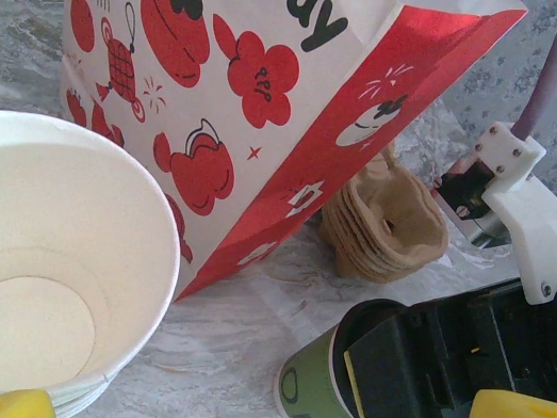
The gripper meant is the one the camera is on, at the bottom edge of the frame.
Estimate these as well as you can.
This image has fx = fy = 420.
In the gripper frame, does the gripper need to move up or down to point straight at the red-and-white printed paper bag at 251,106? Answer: Up
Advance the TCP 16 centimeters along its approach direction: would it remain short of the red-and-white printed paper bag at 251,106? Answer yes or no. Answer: No
